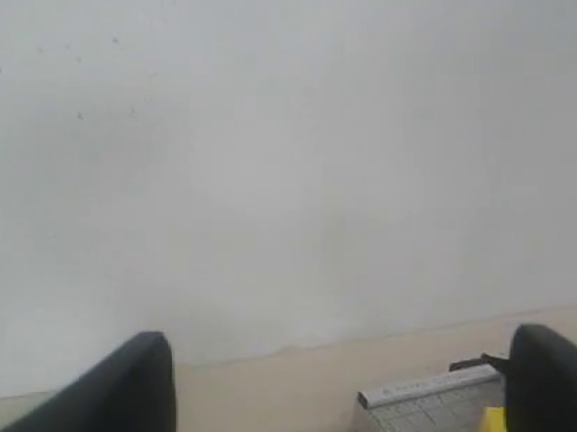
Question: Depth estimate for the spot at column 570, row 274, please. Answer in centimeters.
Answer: That's 91.8 centimeters.

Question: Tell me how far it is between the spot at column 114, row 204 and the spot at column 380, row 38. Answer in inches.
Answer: I'd say 11.8 inches.

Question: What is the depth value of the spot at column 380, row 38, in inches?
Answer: It's about 25.7 inches away.

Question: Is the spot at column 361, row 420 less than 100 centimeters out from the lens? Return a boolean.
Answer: true

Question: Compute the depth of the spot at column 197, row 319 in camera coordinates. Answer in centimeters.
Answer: The camera is 71.5 centimeters from the spot at column 197, row 319.

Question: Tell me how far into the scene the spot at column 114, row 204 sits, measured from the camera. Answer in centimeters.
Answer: 62.7 centimeters, roughly.

